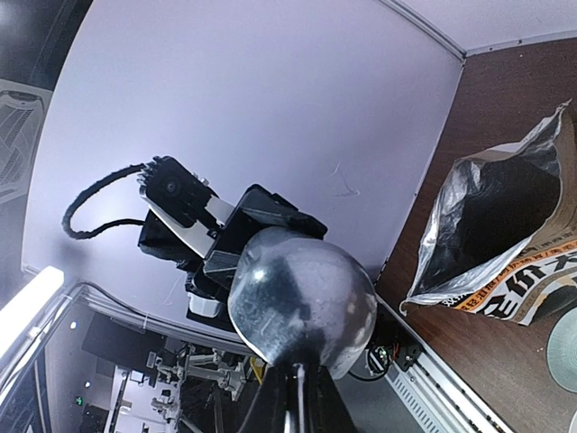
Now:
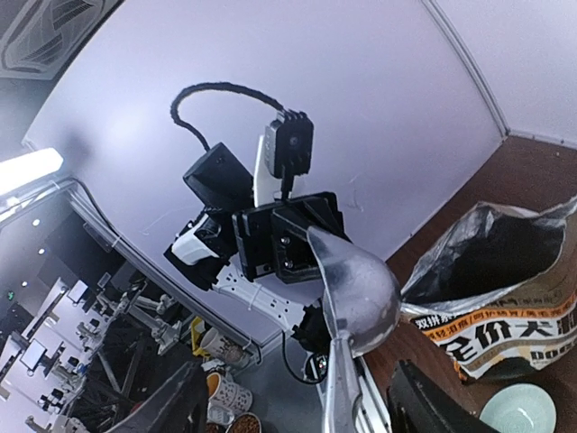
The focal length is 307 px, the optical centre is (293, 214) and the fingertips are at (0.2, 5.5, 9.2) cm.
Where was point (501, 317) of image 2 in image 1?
[527, 264]
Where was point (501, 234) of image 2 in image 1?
[494, 179]
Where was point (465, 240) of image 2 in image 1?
[458, 202]
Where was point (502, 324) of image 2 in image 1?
[531, 268]
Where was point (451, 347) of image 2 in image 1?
[488, 310]
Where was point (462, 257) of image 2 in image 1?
[464, 218]
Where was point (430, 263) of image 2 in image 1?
[432, 243]
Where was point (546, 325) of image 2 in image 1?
[576, 253]
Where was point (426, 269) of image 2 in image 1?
[431, 250]
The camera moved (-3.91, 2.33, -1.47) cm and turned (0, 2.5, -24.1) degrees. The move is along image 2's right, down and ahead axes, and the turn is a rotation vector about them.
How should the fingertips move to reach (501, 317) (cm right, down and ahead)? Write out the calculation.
Match in image 1: (527, 264)
Lens distortion: too large to triangulate
Depth ≈ 23.7 cm
Right of the camera ≈ 20.2 cm
Down from the camera ≈ 10.0 cm
Offset = (right, down, depth) − fingertips = (20.2, 10.0, 23.7) − (0.2, 5.5, 9.2) = (20.0, 4.5, 14.5) cm
Between the fingers? no
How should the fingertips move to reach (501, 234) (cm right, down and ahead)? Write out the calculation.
Match in image 1: (494, 179)
Lens distortion: too large to triangulate
Depth ≈ 24.6 cm
Right of the camera ≈ 20.0 cm
Down from the camera ≈ 2.0 cm
Offset = (right, down, depth) − fingertips = (20.0, 2.0, 24.6) − (0.2, 5.5, 9.2) = (19.8, -3.5, 15.4) cm
Between the fingers? no
